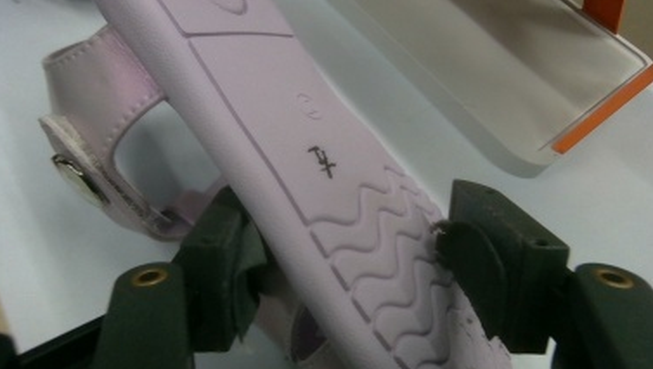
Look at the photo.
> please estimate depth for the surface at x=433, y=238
4.0 in
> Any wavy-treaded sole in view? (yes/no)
yes
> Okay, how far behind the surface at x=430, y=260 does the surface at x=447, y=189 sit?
3.6 in
